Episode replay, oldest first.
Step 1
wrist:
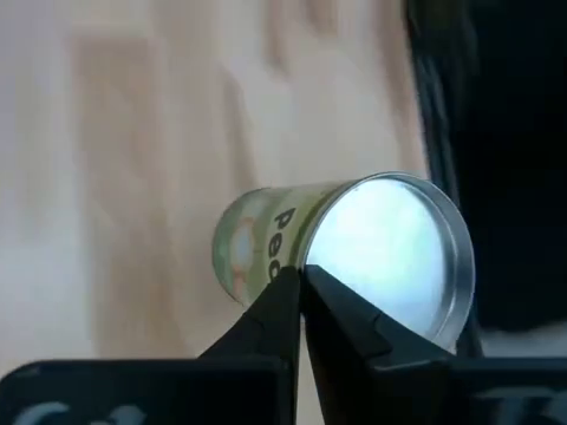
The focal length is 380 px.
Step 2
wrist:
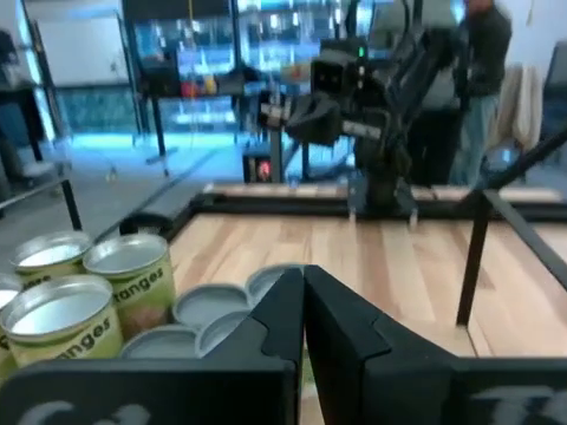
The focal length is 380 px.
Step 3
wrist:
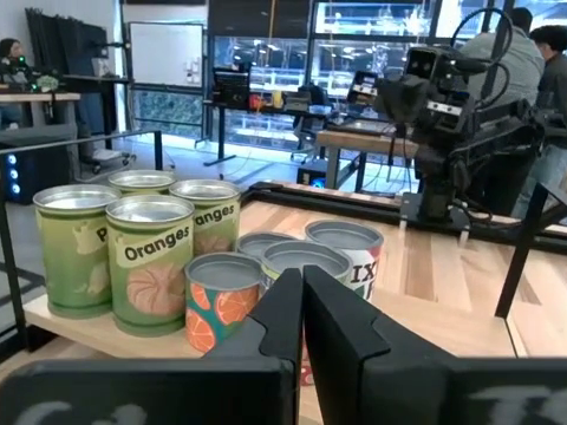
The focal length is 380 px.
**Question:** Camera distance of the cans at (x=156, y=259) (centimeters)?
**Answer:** 28.2 centimetres.

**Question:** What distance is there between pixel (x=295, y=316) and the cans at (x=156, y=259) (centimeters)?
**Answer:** 23.1 centimetres.

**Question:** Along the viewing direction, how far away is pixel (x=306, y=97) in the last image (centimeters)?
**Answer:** 407.4 centimetres.

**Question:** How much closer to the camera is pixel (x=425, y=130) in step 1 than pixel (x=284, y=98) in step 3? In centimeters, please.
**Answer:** 380.8 centimetres.

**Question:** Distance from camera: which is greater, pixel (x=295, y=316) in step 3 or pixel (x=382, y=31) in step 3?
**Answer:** Pixel (x=382, y=31) in step 3.

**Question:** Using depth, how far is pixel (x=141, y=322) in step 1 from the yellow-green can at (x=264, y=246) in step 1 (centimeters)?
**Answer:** 11.6 centimetres.

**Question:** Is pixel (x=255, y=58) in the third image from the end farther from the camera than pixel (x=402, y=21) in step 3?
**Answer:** No.

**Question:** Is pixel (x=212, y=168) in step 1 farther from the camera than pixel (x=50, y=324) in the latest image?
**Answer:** No.

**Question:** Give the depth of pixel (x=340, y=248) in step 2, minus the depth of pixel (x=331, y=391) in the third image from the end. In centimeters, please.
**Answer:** 54.1 centimetres.

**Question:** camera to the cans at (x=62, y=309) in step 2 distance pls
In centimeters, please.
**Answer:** 24.3 centimetres.

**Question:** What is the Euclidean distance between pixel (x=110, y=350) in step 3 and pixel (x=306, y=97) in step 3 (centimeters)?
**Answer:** 402.5 centimetres.

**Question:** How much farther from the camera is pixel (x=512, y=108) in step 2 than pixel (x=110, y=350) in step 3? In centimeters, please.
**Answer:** 264.4 centimetres.

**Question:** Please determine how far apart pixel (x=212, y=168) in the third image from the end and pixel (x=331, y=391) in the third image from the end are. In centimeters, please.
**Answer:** 17.3 centimetres.

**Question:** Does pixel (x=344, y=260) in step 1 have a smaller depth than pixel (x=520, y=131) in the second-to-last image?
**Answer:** Yes.

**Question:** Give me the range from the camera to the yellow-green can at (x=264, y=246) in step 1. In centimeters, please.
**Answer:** 13.3 centimetres.

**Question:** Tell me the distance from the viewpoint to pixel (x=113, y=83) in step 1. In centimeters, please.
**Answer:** 22.1 centimetres.

